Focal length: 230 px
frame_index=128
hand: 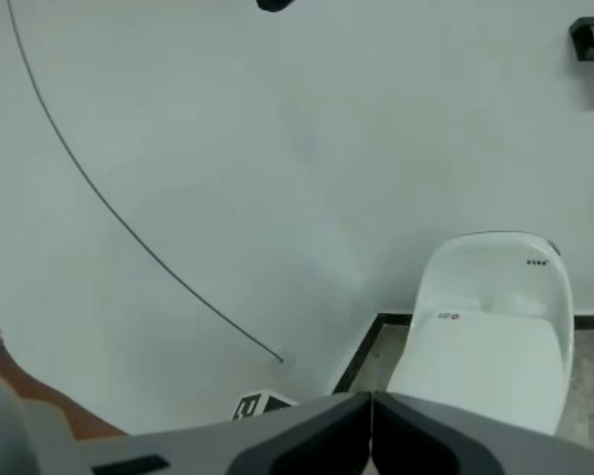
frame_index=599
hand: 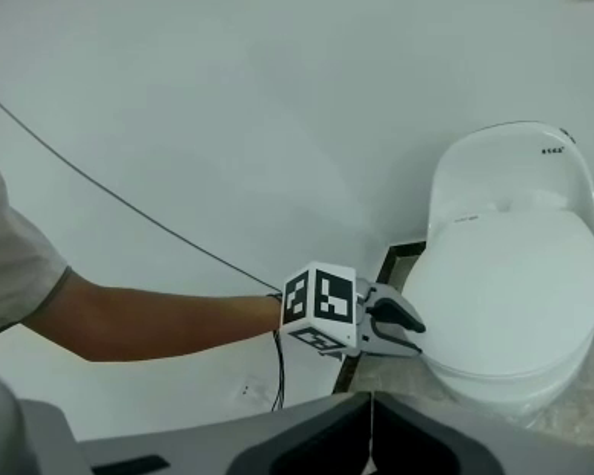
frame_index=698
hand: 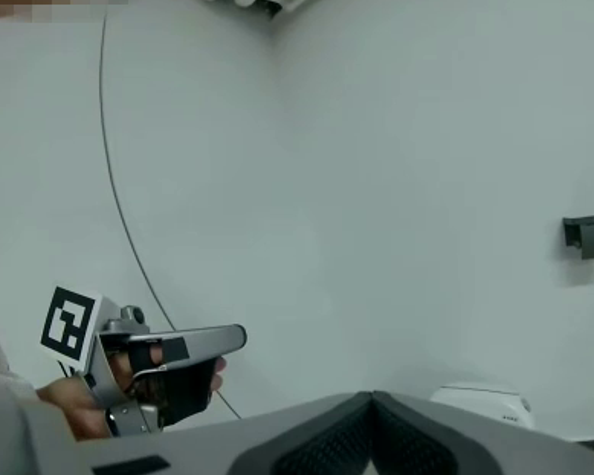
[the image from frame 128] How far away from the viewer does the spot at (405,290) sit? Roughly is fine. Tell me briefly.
Estimated at 1009 millimeters.
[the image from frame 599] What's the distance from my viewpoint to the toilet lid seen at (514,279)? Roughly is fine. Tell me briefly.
Looks like 299 millimeters.
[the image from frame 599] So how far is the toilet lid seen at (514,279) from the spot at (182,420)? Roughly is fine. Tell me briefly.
Estimated: 878 millimeters.
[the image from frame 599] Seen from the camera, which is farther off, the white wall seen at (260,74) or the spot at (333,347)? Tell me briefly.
It's the white wall seen at (260,74).
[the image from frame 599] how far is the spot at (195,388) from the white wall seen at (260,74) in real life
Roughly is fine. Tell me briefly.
Best guess: 1111 millimeters.
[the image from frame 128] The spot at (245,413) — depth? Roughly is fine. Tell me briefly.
I'd estimate 234 millimeters.
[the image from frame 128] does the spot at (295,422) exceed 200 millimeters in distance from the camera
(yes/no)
No.
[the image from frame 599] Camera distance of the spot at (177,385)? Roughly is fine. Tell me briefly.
Roughly 551 millimeters from the viewpoint.
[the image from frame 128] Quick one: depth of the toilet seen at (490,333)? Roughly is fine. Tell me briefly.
366 millimeters or so.
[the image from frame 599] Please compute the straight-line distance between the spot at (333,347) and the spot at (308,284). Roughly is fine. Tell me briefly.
Just about 78 millimeters.
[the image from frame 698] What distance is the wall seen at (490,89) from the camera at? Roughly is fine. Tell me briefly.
Around 562 millimeters.
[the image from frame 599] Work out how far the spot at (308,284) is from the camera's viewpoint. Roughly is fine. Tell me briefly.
It's 231 millimeters away.
